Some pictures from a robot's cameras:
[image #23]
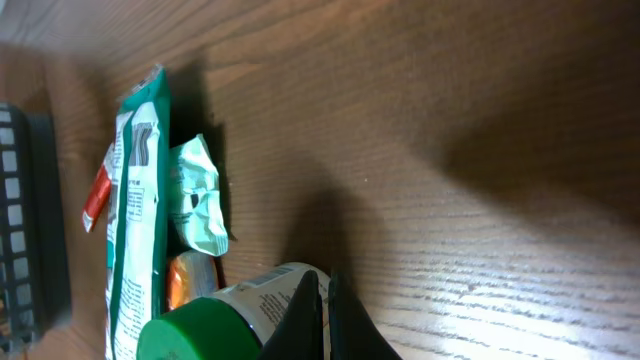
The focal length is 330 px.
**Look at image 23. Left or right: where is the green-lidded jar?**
Left.

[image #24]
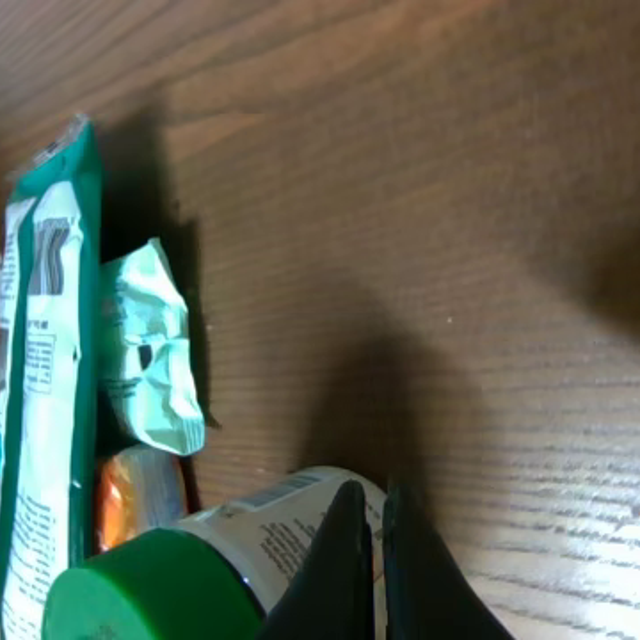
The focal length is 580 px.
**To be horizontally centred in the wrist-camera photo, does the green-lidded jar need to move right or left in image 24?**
Right.

